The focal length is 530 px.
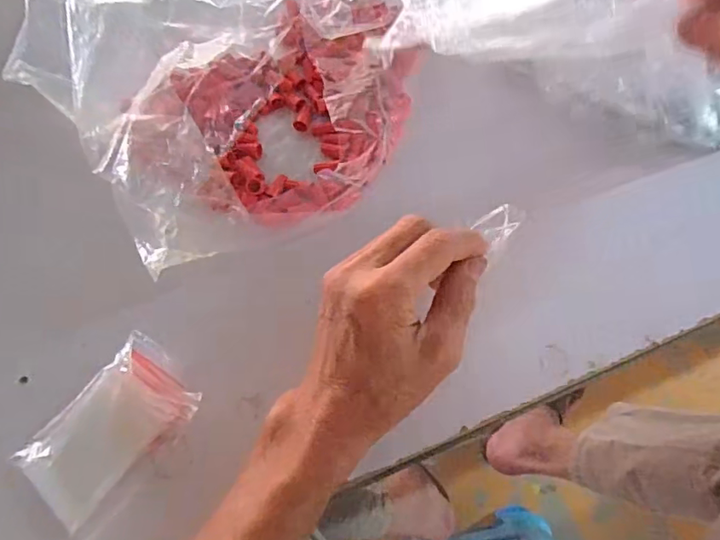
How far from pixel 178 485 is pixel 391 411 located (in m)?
0.153

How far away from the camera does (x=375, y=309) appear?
26.2 cm

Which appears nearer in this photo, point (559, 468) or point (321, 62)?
point (321, 62)

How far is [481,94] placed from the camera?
432mm

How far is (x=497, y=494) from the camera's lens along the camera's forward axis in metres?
1.014

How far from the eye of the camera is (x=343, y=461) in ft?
0.928

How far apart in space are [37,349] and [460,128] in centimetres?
46.6

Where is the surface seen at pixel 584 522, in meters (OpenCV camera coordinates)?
(0.413, 0.462, 0.996)

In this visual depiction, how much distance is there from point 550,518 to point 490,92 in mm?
876

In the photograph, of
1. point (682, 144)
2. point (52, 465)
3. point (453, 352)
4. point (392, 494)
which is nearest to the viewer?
point (453, 352)

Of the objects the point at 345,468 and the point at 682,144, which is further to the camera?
the point at 682,144

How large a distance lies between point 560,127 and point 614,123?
0.041m

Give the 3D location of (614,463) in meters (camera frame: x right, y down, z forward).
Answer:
(0.330, 0.249, 0.694)

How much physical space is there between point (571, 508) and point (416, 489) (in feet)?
1.322

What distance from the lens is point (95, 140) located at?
0.373 meters

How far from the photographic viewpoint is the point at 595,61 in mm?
390

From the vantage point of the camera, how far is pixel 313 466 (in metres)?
0.278

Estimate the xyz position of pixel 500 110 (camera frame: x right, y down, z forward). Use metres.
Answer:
(0.118, -0.135, 0.435)

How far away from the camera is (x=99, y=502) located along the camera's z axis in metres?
0.331

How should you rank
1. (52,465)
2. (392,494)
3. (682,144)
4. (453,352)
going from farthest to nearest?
(392,494)
(682,144)
(52,465)
(453,352)

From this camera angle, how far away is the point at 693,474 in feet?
1.944

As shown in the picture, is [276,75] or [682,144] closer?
[682,144]

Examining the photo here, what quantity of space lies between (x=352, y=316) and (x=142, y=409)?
16.5cm
